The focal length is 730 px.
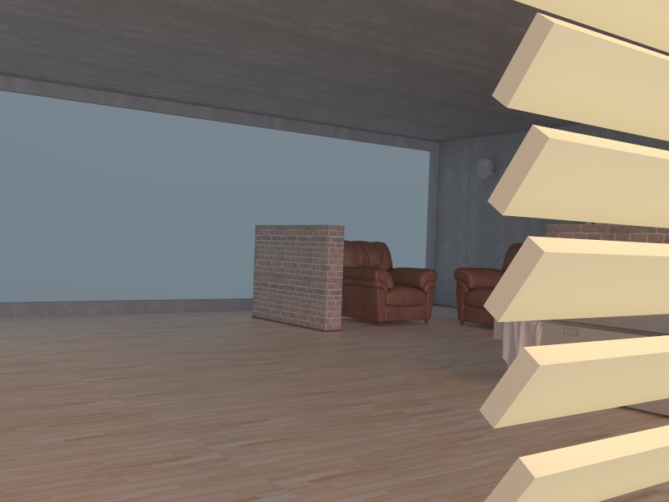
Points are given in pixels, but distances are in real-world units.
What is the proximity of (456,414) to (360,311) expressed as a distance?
4.31 meters

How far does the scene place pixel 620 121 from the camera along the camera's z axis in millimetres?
503

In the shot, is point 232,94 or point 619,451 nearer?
point 619,451

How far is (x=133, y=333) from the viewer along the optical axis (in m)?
6.53

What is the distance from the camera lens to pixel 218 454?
2915mm

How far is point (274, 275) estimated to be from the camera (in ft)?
26.0

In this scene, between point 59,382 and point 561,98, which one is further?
point 59,382

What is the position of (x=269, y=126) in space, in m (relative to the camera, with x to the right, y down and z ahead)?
(-0.83, -1.60, 9.31)

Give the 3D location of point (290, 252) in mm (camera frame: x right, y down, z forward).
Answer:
(-461, 18, 7681)

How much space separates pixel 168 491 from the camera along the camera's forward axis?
2.46 metres

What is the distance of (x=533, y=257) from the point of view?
42 cm

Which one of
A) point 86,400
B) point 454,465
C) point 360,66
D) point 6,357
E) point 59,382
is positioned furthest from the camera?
point 360,66

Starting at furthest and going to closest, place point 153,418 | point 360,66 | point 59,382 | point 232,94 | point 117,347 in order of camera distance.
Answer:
point 232,94 > point 360,66 > point 117,347 > point 59,382 > point 153,418

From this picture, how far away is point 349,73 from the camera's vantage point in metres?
6.85

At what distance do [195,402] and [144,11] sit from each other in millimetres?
2892

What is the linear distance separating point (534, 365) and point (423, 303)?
7895 mm

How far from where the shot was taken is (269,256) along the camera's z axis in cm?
802

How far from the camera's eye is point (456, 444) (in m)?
3.23

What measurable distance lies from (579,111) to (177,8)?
5.03 meters

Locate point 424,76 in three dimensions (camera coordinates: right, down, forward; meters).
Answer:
(0.85, -1.64, 6.89)

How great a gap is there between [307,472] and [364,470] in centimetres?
22

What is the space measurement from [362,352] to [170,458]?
3.16 m
